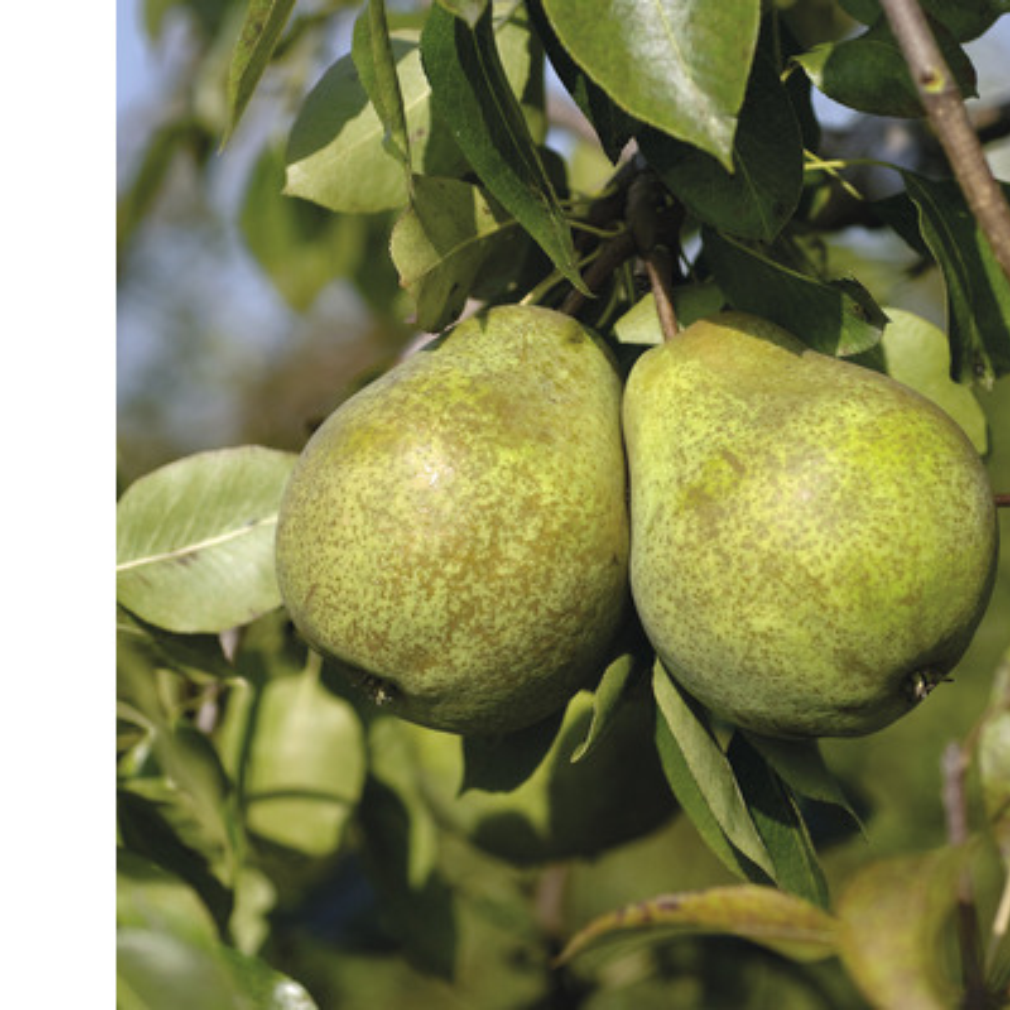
Q: What gripper opening do I need for the green pear at pixel (468, 523)? A rough figure will do. Don't use digits.
A: Seventy millimetres.
Q: What's the overall length of the cluster of pear at pixel (650, 513)? A rough figure will do. Don't use digits.
A: One hundred forty-two millimetres.
Q: Give the depth of the green pear at pixel (468, 523) relative to the camera. A rough figure will do. Don't use digits.
A: Four hundred ten millimetres.
Q: So how far away from us is the cluster of pear at pixel (650, 513) in this picture? A rough figure will do. Don't use digits.
A: Four hundred twenty-two millimetres.
